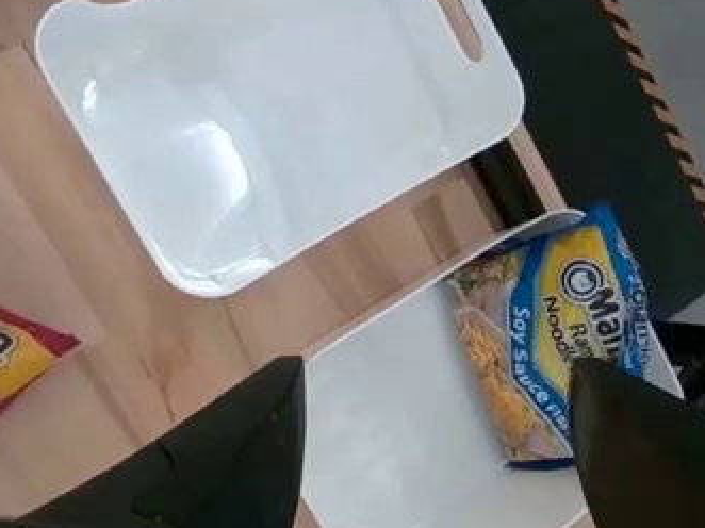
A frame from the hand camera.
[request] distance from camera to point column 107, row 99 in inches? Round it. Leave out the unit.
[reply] 14
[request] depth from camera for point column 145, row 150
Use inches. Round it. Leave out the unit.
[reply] 14
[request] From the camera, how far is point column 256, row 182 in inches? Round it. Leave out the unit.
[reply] 15
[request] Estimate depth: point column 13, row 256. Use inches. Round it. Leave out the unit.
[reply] 14
